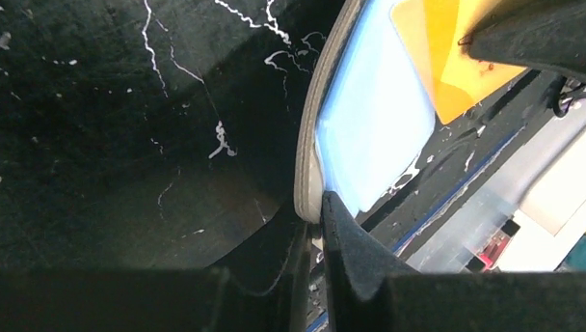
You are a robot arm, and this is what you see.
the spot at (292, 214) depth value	11.6 cm
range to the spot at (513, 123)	35.4 cm
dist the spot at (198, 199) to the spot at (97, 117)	4.7 cm
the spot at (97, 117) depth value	9.2 cm
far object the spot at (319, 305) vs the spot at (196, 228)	the spot at (319, 305)
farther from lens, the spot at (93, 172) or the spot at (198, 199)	the spot at (198, 199)
